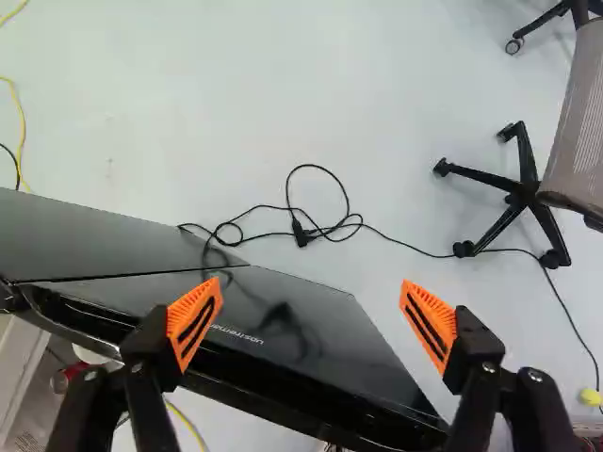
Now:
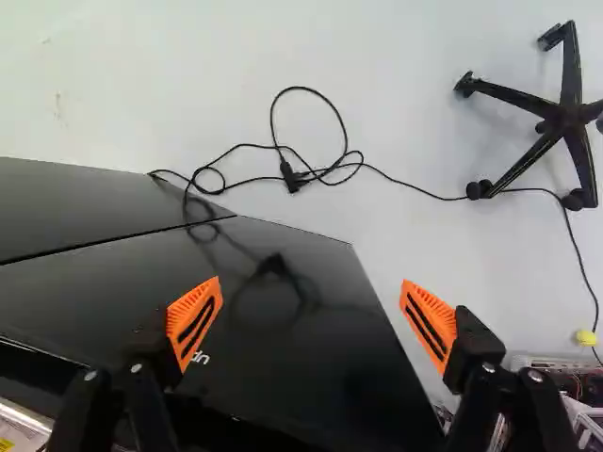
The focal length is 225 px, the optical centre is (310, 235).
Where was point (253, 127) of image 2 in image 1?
[271, 193]
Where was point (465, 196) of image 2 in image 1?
[453, 254]
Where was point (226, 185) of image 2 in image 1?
[243, 238]
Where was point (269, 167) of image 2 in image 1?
[283, 224]
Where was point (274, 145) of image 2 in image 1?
[288, 207]
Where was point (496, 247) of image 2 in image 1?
[487, 302]
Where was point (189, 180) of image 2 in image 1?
[212, 233]
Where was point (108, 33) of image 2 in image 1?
[163, 119]
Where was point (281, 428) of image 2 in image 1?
[319, 380]
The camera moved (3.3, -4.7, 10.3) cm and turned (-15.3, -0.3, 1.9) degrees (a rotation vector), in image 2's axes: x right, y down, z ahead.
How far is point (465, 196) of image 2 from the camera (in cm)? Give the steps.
In image 1: (453, 254)
Lens distortion: small
With the camera's turn undone = (453, 254) rotated by (15.3, 0.3, -1.9) degrees = (457, 188)
Disparity in x = 457 - 465 = -8 px, too small to triangulate
Estimated depth: about 87.2 cm
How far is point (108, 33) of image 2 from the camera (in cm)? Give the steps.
In image 1: (163, 119)
Lens distortion: too large to triangulate
Estimated depth: about 85.2 cm
